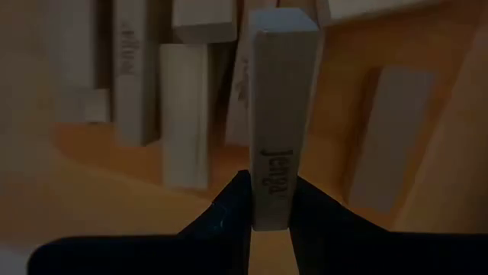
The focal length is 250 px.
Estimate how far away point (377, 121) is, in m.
0.124
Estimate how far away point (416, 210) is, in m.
0.143
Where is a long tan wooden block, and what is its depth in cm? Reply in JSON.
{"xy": [284, 30], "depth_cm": 5.5}
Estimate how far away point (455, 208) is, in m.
0.140
